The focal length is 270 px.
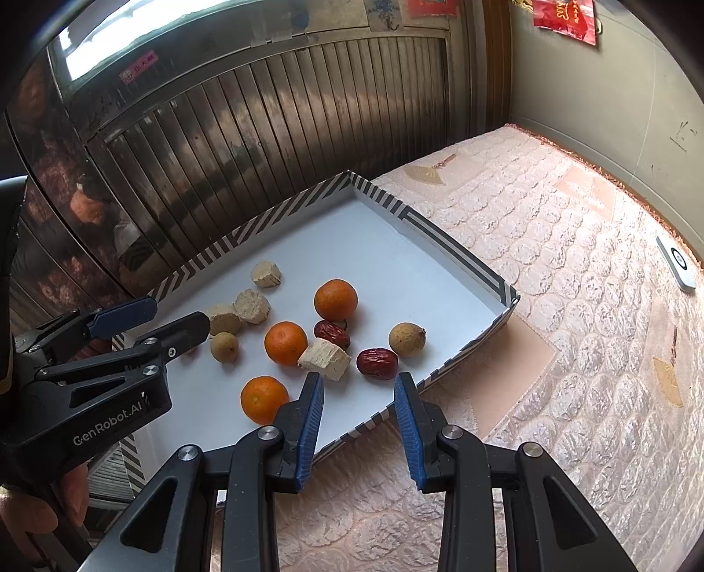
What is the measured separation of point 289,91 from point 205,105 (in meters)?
0.117

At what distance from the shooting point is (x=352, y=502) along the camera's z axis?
5.65 inches

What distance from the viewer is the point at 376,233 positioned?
0.858 feet

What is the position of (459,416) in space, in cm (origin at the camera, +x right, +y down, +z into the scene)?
(7.0, 6.9, 16.2)

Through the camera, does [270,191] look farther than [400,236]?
Yes

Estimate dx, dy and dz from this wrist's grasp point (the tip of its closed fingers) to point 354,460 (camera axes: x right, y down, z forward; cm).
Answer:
(-0.1, 6.0, 2.9)

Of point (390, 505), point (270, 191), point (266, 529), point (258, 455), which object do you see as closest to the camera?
point (266, 529)

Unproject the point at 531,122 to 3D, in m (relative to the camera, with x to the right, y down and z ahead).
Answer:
(0.467, -0.499, 0.466)

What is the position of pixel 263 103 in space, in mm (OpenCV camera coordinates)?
(-119, -274, 265)

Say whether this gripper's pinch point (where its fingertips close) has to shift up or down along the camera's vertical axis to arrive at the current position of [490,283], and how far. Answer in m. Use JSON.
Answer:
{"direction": "up", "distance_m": 0.058}

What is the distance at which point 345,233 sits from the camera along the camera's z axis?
270 millimetres

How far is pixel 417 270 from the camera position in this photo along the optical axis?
0.230 metres

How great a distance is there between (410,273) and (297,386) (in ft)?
0.429

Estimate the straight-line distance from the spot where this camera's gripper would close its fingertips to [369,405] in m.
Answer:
0.054

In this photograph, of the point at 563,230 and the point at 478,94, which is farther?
the point at 478,94

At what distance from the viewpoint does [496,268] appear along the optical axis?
220 mm

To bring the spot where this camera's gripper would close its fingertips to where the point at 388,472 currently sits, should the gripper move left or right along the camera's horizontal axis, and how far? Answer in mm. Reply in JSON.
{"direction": "right", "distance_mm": 21}

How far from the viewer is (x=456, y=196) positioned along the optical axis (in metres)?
0.282

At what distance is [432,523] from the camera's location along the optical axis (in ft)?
0.417

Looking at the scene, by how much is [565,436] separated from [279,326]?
227 mm

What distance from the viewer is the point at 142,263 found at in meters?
0.282

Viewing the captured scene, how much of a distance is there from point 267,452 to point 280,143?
386mm

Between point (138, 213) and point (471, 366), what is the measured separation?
0.393 meters

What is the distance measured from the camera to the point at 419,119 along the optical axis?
0.438 metres

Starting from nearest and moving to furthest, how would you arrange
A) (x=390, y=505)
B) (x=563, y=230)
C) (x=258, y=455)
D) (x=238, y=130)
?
(x=258, y=455) < (x=390, y=505) < (x=563, y=230) < (x=238, y=130)

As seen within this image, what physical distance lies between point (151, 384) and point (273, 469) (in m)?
0.056

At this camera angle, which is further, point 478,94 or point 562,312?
point 478,94
